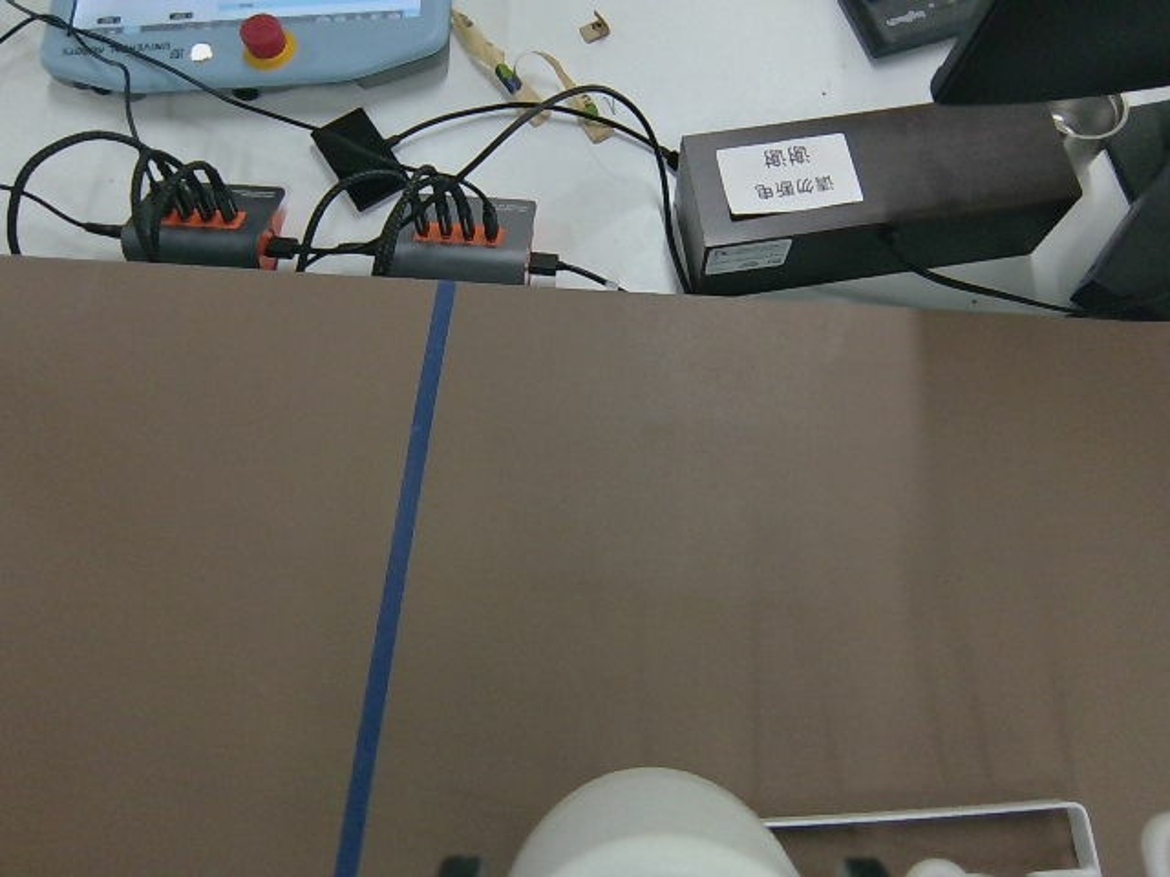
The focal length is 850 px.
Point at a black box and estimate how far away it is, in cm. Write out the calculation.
Position in the image: (969, 183)
Edge pixels: (867, 114), (888, 273)
Span in pixels = √((888 − 867)² + (273 − 114)²) = 160 px
Real span ≈ 9.9 cm
Distance from the camera = focal length × real span ÷ span in pixels = 850 × 9.9 ÷ 160 = 52.6 cm
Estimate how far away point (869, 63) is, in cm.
61.5
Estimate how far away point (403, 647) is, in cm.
39.2
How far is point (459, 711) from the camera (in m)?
0.382
